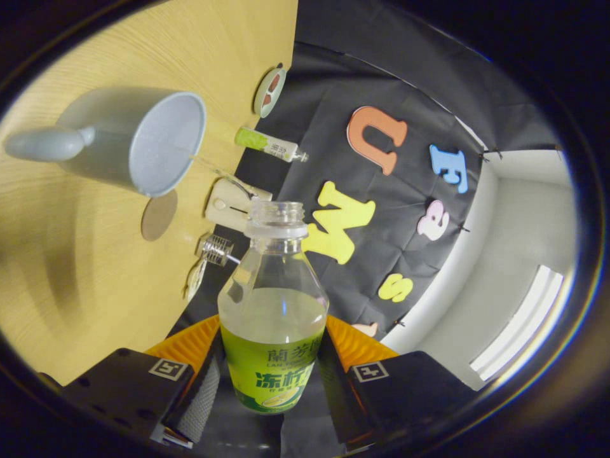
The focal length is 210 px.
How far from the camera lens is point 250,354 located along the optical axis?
84 mm

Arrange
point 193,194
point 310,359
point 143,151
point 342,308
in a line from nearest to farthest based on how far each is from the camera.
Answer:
point 143,151
point 310,359
point 193,194
point 342,308

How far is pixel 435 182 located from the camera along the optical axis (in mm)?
906

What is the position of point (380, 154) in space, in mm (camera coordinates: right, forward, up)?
(338, 796, 366)

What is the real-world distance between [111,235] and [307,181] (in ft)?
2.277

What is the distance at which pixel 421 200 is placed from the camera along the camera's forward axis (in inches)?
36.34

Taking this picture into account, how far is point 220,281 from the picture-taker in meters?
0.852

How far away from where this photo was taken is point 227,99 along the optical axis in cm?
33.8

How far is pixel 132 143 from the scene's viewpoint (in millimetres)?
61

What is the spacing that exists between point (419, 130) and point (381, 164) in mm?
346

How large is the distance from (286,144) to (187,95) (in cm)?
44.5

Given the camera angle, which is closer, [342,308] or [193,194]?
[193,194]

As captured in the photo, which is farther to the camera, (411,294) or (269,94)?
(411,294)

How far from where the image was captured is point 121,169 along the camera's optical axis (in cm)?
6.6

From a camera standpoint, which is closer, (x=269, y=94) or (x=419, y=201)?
(x=269, y=94)

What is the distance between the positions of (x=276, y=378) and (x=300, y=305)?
0.058 metres

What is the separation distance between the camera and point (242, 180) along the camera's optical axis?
2.356 ft

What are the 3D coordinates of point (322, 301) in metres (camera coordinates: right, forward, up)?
(0.010, 0.104, -0.044)

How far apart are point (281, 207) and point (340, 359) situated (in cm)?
9.1

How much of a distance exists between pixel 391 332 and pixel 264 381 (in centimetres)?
160.2

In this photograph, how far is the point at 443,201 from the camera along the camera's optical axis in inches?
37.78

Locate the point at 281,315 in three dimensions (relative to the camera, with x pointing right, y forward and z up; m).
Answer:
(-0.010, 0.088, -0.047)

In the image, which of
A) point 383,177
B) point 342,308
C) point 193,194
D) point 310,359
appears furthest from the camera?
point 342,308
